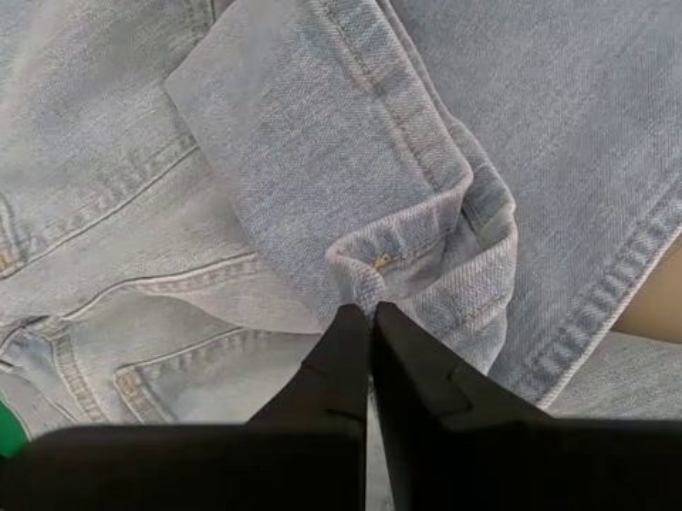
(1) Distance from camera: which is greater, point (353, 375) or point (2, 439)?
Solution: point (2, 439)
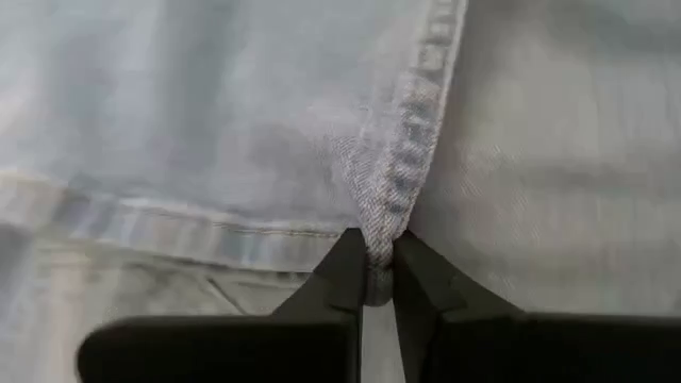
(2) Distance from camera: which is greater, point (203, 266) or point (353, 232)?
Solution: point (203, 266)
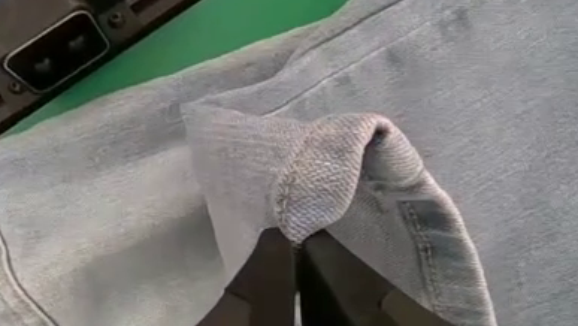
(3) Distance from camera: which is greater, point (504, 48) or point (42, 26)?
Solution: point (504, 48)
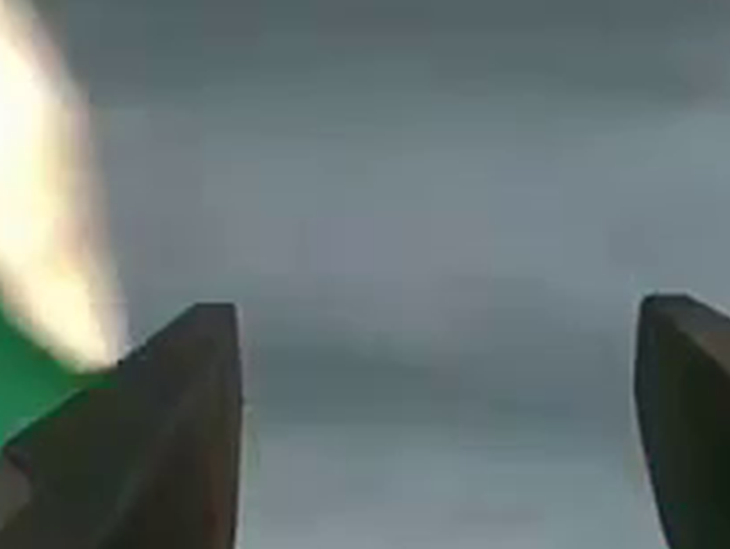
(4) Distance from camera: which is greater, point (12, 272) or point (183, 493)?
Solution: point (12, 272)
